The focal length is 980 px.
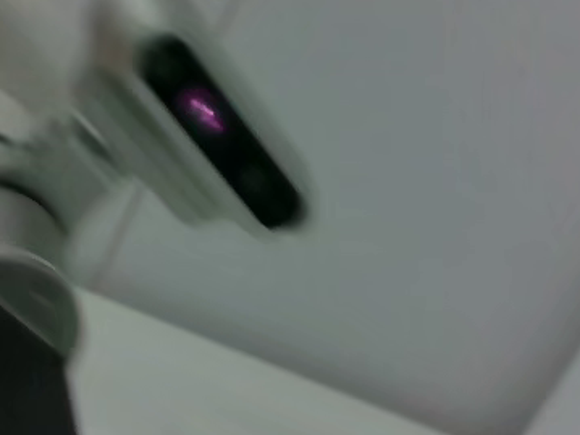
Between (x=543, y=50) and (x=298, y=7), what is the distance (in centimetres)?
17.5

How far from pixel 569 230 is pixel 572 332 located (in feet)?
0.284

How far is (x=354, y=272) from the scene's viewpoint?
74.5 cm

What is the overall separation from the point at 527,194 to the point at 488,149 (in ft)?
0.170

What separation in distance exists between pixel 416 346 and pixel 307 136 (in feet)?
0.672

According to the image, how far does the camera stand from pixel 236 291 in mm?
734

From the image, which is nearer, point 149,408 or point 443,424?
point 149,408

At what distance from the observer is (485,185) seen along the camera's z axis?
0.731 m

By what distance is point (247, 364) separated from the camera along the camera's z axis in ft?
2.514

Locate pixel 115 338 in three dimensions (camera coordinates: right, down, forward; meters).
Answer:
(-0.125, 0.087, 0.694)

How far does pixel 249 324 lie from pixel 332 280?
7.2 centimetres

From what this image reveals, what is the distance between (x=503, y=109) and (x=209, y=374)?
0.285 m

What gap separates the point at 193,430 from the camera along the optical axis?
0.630m

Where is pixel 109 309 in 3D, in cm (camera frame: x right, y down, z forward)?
(-13.5, 6.9, 72.4)

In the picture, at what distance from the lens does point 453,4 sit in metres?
0.670

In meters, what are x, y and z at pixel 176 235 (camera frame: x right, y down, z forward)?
(-0.082, 0.013, 0.707)

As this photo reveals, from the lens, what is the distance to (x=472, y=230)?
746mm

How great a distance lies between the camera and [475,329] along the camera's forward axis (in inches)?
30.91

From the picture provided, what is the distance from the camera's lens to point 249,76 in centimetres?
66.8
